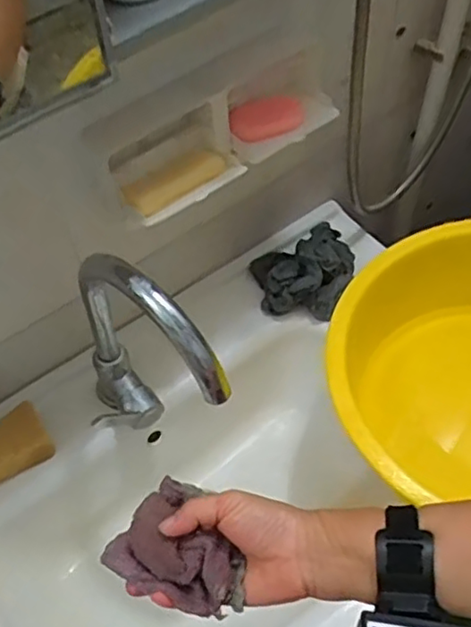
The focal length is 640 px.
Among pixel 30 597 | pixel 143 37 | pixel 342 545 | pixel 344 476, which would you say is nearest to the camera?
pixel 342 545

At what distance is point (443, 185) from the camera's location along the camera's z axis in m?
1.310

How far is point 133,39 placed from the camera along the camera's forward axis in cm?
52.3

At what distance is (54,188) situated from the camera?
623mm

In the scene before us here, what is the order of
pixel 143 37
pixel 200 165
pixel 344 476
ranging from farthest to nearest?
pixel 344 476 → pixel 200 165 → pixel 143 37

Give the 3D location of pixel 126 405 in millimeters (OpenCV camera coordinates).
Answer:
(-124, 106, 710)

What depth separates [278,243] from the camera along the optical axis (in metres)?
0.884

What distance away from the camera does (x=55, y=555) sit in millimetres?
741

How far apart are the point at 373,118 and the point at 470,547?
0.684 metres

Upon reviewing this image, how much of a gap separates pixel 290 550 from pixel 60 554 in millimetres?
433

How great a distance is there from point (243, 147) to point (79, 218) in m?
0.182

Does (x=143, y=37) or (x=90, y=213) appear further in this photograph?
(x=90, y=213)

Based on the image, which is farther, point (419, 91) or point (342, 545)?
point (419, 91)

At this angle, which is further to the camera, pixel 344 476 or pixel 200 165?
pixel 344 476

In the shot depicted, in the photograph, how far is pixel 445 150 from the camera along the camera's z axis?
1227mm

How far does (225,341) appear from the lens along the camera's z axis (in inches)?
35.24

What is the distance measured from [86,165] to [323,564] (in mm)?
420

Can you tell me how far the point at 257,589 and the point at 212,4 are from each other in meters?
0.450

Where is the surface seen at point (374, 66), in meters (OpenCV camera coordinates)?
(0.177, -0.313, 0.867)

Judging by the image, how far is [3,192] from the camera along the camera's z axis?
618 millimetres

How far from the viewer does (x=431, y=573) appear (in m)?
0.393

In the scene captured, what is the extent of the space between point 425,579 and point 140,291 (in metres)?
0.285

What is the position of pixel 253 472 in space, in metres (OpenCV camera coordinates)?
(0.025, 0.227, 0.886)
